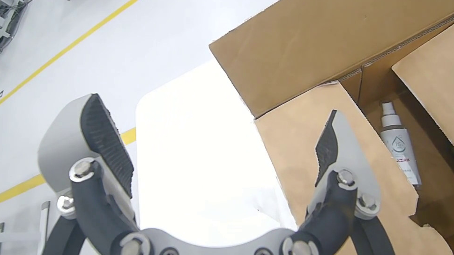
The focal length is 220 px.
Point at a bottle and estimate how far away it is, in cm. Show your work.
Position in the image: (394, 135)
Edge pixels: (382, 112), (420, 184)
Span in pixels = sqrt((420 - 382)^2 + (184 - 112)^2) = 81 px
True span: about 11.7 cm
Depth = focal length * true span / span in pixels = 220 * 11.7 / 81 = 31.8 cm
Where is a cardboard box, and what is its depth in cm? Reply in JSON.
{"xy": [401, 5], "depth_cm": 26.3}
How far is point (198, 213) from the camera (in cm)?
42.5
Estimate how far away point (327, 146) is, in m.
0.109
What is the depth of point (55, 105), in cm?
210.7
